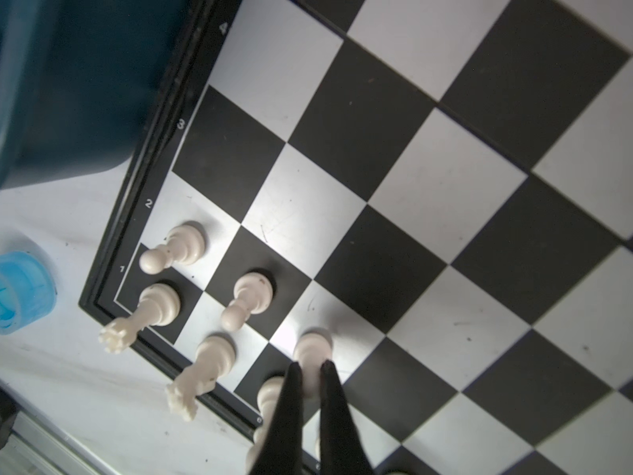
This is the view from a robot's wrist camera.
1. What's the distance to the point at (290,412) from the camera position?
about 71 mm
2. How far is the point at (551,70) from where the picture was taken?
about 77 mm
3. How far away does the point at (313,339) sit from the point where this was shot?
about 109 mm
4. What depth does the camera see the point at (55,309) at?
about 165 mm
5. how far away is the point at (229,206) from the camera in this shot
about 105 mm
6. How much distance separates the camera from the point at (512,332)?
about 99 mm
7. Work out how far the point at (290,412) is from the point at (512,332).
about 83 mm
